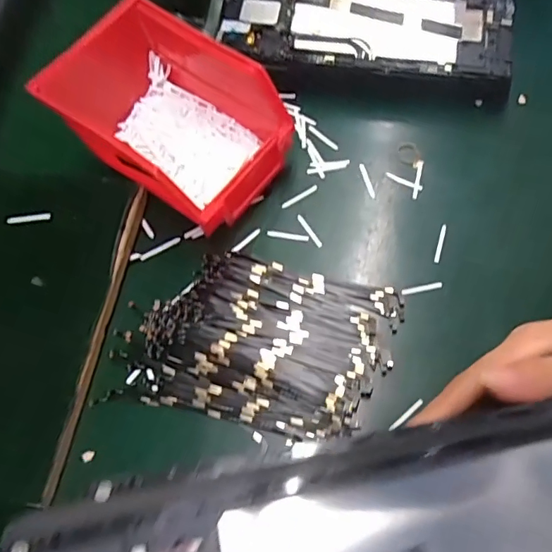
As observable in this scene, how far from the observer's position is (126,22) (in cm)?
39.7

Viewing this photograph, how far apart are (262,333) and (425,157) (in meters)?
0.198

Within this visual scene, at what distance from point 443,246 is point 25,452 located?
323mm

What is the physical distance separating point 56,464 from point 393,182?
314 millimetres

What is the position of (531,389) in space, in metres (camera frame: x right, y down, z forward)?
(0.104, 0.045, 0.168)

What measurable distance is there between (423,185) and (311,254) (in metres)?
0.105

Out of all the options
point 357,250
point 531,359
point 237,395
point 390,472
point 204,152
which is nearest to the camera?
point 390,472

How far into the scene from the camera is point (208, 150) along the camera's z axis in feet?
1.294

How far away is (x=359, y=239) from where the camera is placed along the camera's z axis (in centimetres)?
36.0

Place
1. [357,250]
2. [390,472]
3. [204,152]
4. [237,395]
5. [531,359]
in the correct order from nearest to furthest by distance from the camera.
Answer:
[390,472], [531,359], [237,395], [357,250], [204,152]

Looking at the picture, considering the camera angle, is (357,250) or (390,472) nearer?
(390,472)

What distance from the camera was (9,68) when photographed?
4.987ft

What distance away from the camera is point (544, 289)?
1.050ft

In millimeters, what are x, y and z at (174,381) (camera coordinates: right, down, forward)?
(-68, 75, 330)

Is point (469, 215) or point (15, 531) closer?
point (15, 531)

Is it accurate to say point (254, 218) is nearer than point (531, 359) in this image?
No

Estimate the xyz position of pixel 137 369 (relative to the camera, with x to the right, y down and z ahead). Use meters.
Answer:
(-0.093, 0.068, 0.339)

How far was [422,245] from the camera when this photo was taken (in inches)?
13.78

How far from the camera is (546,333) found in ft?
0.621

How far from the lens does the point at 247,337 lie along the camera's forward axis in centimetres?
32.9

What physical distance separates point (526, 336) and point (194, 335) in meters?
0.221

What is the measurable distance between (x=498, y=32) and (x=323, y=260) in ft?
0.792

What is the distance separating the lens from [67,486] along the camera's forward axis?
306mm
